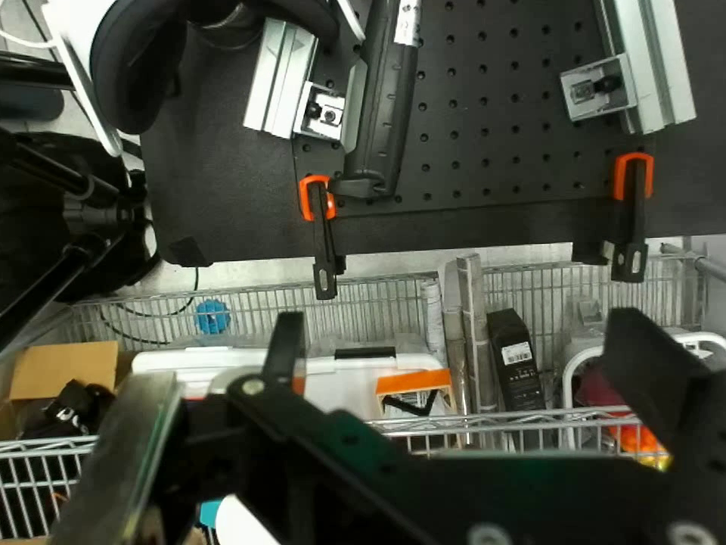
What's the z-distance of pixel <250, 439> from the camera? 11.0cm
distance from camera to pixel <427, 433>? 59.9cm
How far from the camera would you say pixel <639, 99> is? 41.7cm
hey which is further back, pixel <570, 166> or pixel <297, 492> pixel <570, 166>
what's the real distance pixel <570, 166> to pixel <297, 492> 43.9cm
Say the depth of pixel <522, 47>. 45.1cm
Give me the direct distance from pixel <262, 410> to pixel <250, 439>. 0.8cm
Give me the depth of pixel <262, 410>. 10.6cm
